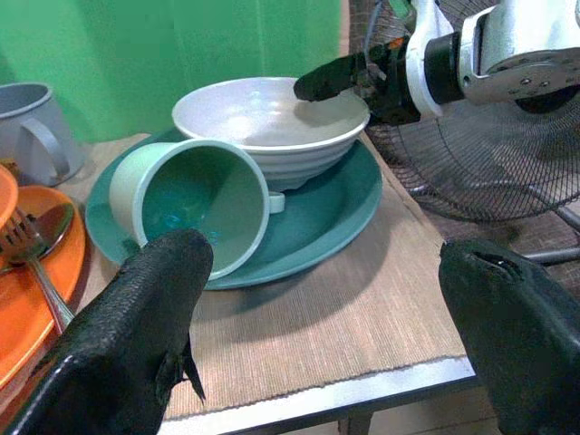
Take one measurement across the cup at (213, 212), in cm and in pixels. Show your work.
True size ≈ 10.1 cm
Edges: (129, 154), (259, 244)
Size in pixels = √((259 - 129)² + (244 - 154)²) = 158 px
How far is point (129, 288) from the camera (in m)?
0.066
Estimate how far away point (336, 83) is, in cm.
30.6
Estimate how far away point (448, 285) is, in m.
0.095
